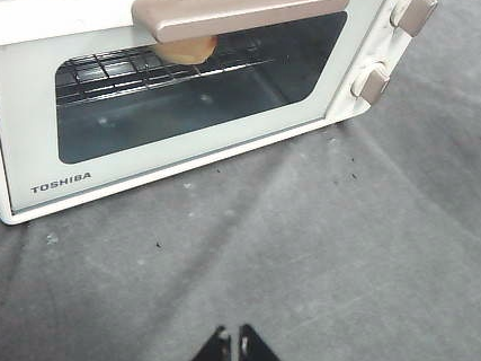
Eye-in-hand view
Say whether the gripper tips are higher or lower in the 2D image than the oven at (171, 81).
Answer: Lower.
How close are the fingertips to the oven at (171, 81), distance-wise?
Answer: Roughly 38.3 cm.
